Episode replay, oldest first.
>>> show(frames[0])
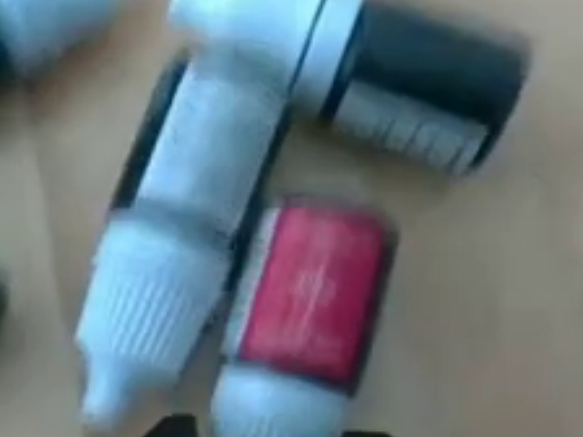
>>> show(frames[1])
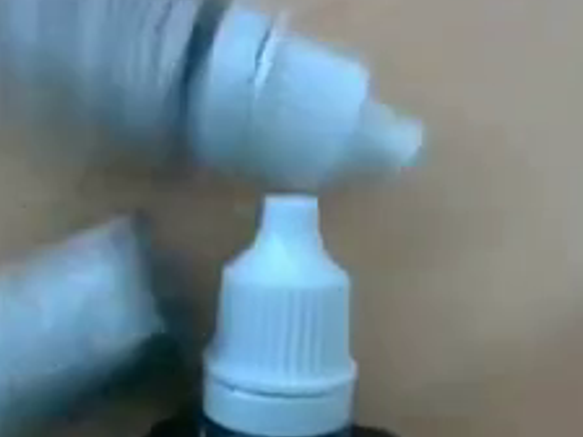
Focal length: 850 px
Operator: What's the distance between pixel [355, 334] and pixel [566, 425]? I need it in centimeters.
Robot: Close to 3 centimetres.
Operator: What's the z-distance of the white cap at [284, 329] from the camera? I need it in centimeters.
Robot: Looks like 9 centimetres.
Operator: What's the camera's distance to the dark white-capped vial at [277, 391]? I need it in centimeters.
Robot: 9 centimetres from the camera.
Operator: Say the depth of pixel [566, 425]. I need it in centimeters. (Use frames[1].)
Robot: Roughly 11 centimetres from the viewpoint.
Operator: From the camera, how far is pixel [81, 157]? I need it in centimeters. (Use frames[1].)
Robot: It's 10 centimetres away.
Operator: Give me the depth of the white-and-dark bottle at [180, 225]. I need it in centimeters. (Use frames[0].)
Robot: Maybe 11 centimetres.
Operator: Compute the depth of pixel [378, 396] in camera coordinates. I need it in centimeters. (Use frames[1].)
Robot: It's 11 centimetres away.
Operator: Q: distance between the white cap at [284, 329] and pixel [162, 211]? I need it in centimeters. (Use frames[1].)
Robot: Around 3 centimetres.
